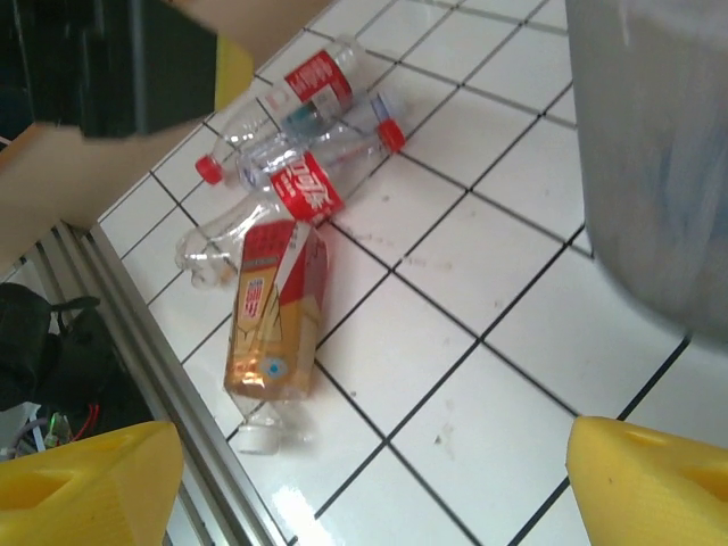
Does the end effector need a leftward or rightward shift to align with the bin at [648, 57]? right
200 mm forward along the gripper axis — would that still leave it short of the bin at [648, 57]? no
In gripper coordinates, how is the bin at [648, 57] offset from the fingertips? right by 93 mm, up by 72 mm, forward by 98 mm
